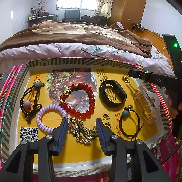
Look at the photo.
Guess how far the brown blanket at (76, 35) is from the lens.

I'd estimate 24.1in.

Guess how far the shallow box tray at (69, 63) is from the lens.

I'd estimate 8.3in.

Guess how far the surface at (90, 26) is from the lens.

I'd estimate 50.3in.

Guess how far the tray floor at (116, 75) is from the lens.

I'd estimate 9.6in.

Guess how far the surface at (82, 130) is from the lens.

I'd estimate 4.9in.

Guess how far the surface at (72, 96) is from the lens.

I'd estimate 6.5in.

